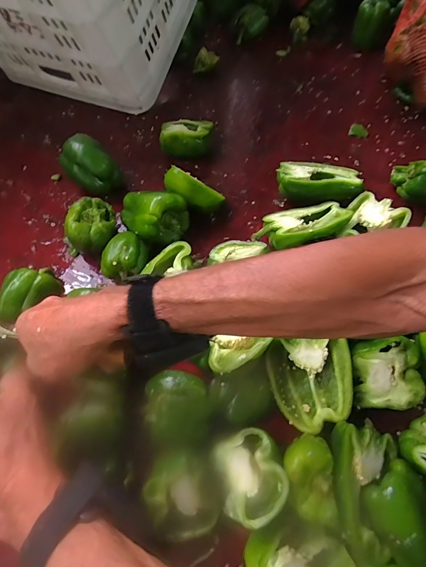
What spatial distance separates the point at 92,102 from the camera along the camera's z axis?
24.79 inches

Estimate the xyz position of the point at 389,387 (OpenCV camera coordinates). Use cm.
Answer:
(19.2, 11.4, 34.9)

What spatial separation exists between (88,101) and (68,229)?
355mm

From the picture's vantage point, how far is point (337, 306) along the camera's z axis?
21.6 centimetres

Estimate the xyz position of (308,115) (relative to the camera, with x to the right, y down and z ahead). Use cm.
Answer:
(18.5, -32.7, 62.3)

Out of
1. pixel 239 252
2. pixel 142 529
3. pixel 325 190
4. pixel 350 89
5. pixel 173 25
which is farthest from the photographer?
pixel 350 89

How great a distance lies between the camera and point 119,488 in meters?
0.325

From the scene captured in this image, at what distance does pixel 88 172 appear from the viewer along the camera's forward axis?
494 mm

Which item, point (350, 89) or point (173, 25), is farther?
point (350, 89)

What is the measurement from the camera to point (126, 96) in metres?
0.577

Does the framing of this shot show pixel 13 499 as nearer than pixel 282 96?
Yes

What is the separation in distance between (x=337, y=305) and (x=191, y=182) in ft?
0.995

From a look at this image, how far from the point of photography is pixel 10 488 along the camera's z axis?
246 mm

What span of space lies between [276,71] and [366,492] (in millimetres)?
735

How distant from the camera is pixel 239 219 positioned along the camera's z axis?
0.506 metres

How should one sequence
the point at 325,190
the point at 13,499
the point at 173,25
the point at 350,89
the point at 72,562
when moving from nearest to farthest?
the point at 72,562, the point at 13,499, the point at 325,190, the point at 173,25, the point at 350,89

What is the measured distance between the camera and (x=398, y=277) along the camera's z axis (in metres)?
0.204

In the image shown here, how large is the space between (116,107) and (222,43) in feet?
0.965

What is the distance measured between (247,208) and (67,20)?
366mm

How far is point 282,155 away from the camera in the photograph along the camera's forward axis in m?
0.553

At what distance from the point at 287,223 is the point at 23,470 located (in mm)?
394

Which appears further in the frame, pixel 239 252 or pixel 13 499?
pixel 239 252

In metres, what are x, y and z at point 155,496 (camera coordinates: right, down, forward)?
(-0.056, 0.209, 0.313)
